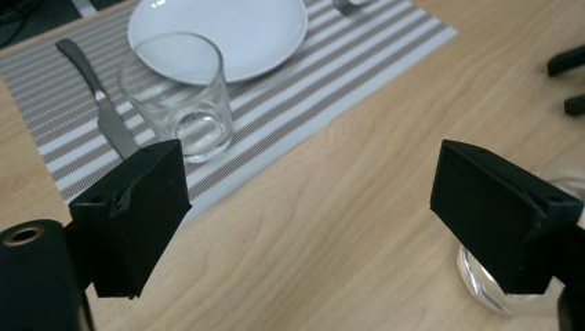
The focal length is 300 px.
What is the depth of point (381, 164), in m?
0.273
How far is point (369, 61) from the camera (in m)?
0.339
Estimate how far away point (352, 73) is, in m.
0.329
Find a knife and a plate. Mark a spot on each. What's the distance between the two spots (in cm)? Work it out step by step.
Knife: pixel (112, 126), depth ≈ 28.8 cm
Plate: pixel (235, 32), depth ≈ 35.2 cm
Difference in the image plane ≈ 16.0 cm
Depth difference = 35.2 − 28.8 = 6.4 cm
Straight-line distance = √(difference in the image plane² + depth difference²) = √(16.0² + 6.4²) = 17.2 cm
